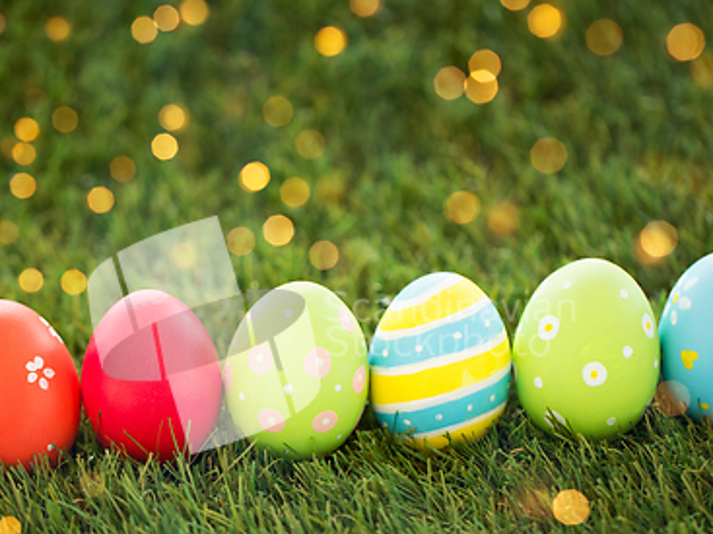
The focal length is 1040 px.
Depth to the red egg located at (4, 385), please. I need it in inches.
12.8 inches.
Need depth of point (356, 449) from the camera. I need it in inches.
13.9 inches.
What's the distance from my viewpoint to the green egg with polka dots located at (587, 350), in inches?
12.9 inches.
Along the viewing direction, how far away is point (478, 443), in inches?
13.4 inches.
